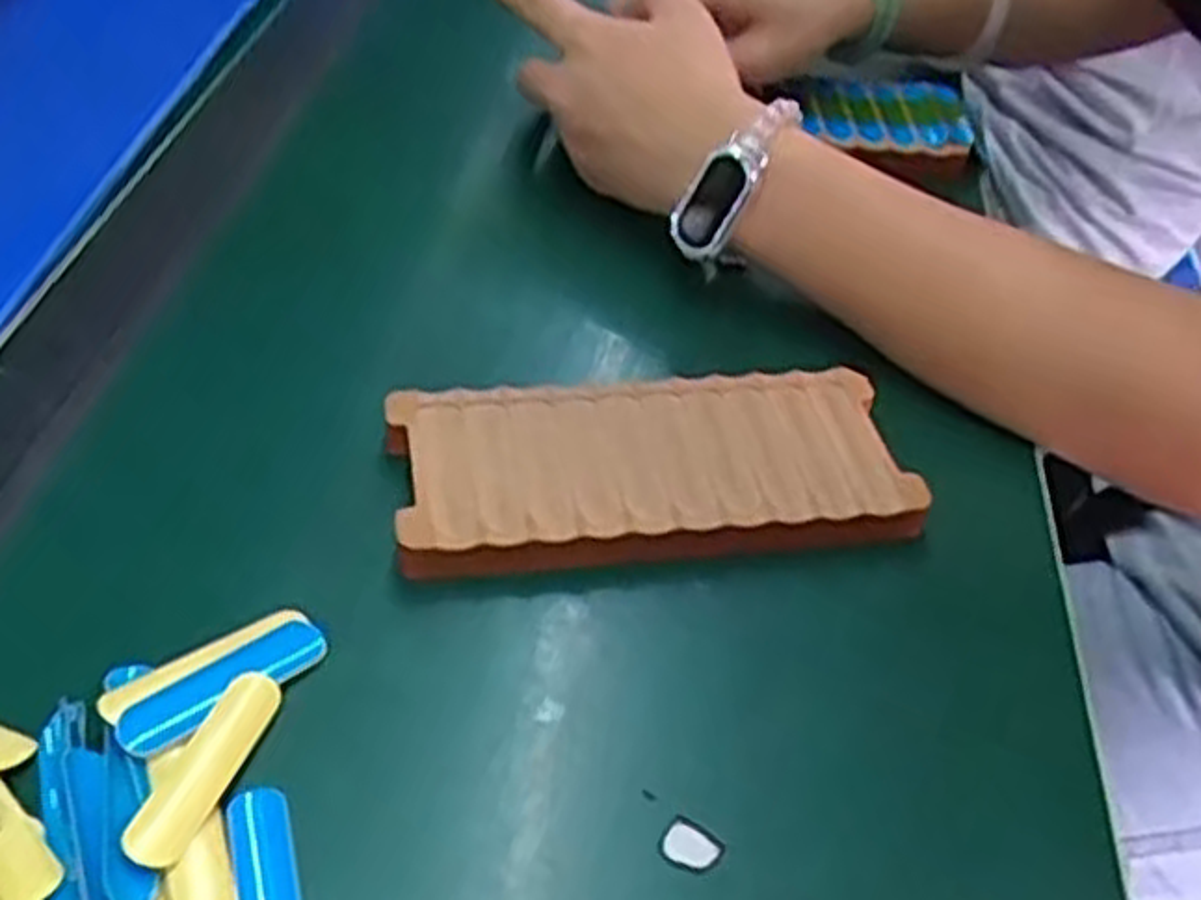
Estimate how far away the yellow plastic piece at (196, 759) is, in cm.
31.5
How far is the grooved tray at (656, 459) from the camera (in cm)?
41.2
